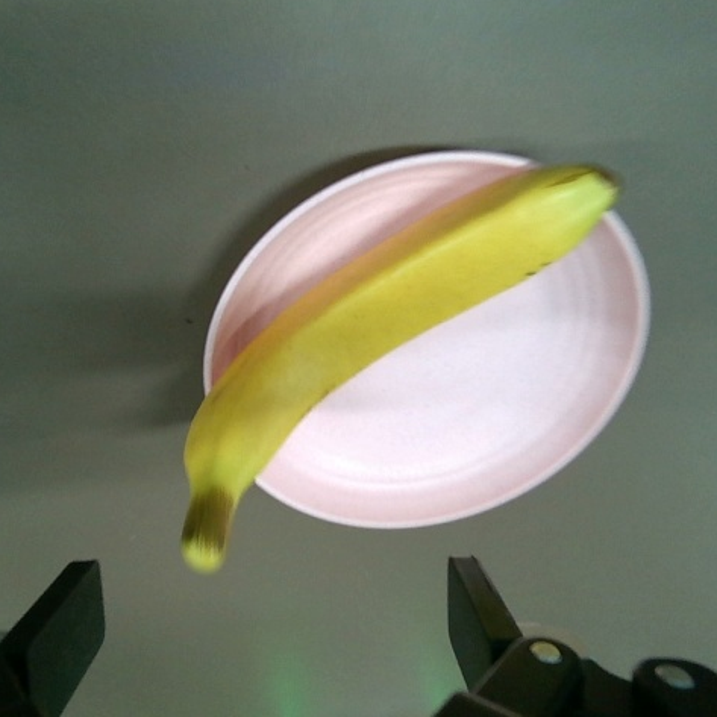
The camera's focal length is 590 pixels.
(1) The gripper must shift which way to line up with the banana at (500, 232), left or right?
Solution: right
(2) What up/down adjustment of the end effector, in its own frame, centers it on the banana at (500, 232) (inches)?
Solution: up by 4
(3) What is the distance between the camera and the banana at (500, 232) (inches)? Just the number.
Solution: 8
